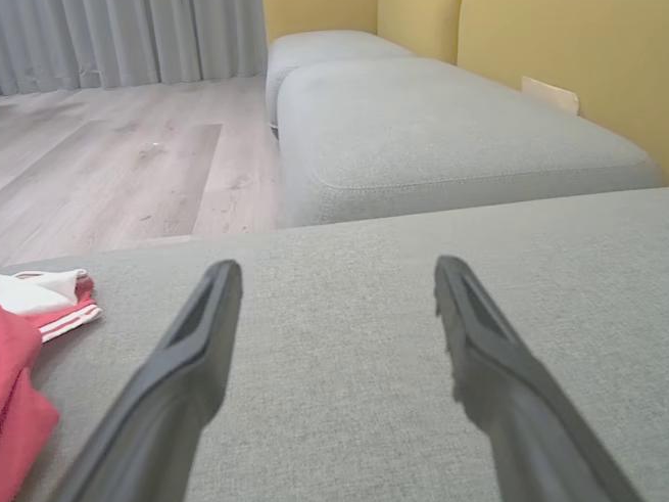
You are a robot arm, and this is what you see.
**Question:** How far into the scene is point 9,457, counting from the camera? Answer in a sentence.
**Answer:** The camera sees point 9,457 at a depth of 228 millimetres.

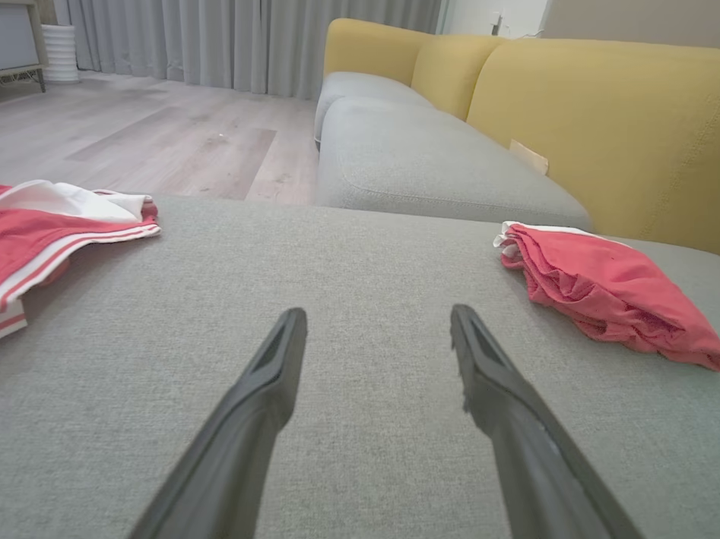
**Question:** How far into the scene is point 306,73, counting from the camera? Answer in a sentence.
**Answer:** The camera sees point 306,73 at a depth of 3557 millimetres.

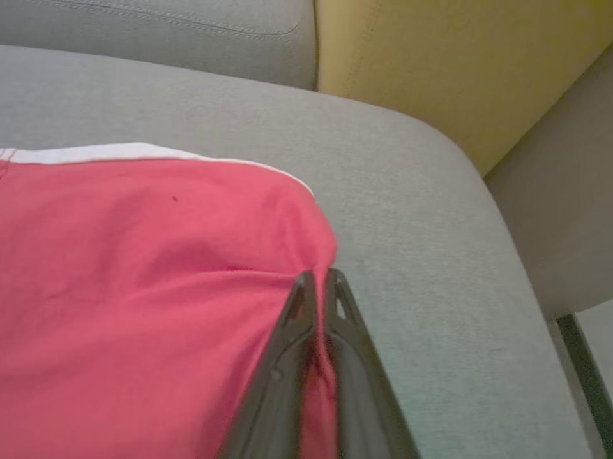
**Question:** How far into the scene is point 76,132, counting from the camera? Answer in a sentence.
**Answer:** The camera sees point 76,132 at a depth of 207 millimetres.

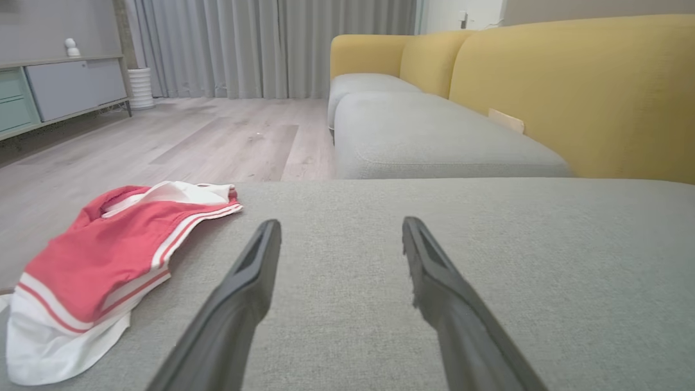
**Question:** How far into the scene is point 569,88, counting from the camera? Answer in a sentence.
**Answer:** The camera sees point 569,88 at a depth of 856 millimetres.

